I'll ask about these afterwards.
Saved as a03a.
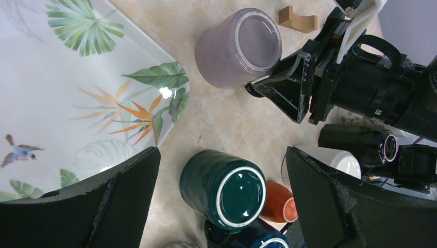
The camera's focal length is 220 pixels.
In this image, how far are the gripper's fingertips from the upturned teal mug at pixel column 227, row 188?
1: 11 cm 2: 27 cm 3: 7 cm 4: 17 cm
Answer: 1
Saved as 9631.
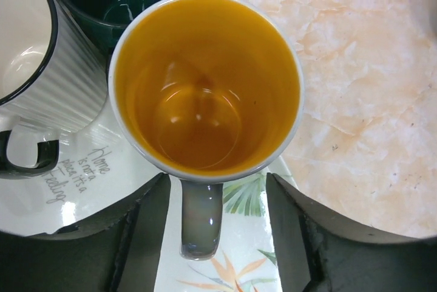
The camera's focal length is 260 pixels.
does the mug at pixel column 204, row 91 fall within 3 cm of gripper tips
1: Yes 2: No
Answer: 2
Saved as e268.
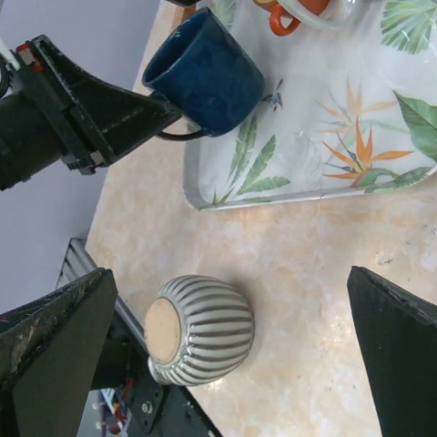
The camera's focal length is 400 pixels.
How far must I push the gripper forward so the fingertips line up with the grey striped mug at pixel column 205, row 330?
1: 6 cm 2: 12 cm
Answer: 1
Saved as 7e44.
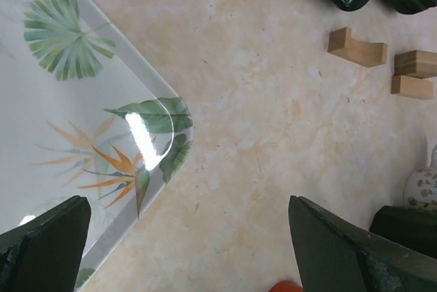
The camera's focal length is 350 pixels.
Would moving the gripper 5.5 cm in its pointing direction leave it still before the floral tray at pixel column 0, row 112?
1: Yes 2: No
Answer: 1
